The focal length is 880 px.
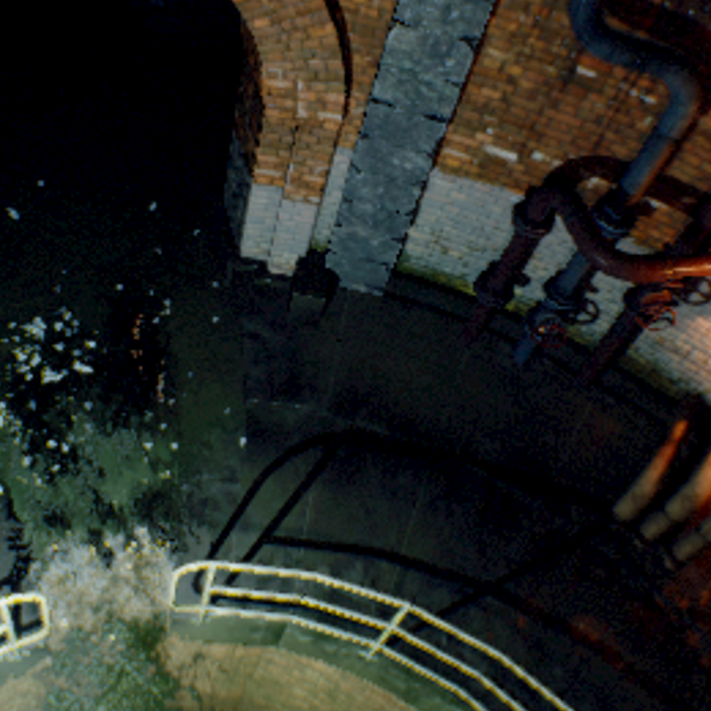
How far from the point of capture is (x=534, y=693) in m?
7.66

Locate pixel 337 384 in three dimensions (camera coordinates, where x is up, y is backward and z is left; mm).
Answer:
(-236, -8731, 185)

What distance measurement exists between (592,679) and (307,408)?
340 cm

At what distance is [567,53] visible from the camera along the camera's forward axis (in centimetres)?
656

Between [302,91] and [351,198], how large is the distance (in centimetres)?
123

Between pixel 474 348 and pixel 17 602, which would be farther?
pixel 474 348

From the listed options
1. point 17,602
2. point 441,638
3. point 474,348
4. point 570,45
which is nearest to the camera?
point 570,45

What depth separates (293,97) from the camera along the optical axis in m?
7.21

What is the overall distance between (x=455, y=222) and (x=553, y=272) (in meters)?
1.06

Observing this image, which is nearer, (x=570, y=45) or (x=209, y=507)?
(x=570, y=45)

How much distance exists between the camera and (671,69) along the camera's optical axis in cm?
600

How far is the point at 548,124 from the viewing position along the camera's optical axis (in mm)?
7112

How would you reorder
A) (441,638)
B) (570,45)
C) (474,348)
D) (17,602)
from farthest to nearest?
(474,348), (441,638), (17,602), (570,45)

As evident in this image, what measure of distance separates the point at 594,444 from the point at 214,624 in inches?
158

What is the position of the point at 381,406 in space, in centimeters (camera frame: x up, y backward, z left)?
(-45, -872, -25)

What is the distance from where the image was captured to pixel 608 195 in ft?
24.5

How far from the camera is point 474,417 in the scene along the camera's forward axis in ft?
29.0

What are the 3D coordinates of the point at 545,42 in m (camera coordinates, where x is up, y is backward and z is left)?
(2.42, -6.53, -1.45)

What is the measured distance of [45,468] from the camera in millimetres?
7961

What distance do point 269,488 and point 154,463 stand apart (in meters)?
1.10

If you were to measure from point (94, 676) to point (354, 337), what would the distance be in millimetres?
4511

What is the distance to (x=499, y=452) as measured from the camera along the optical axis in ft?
28.6

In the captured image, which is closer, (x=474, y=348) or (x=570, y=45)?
(x=570, y=45)
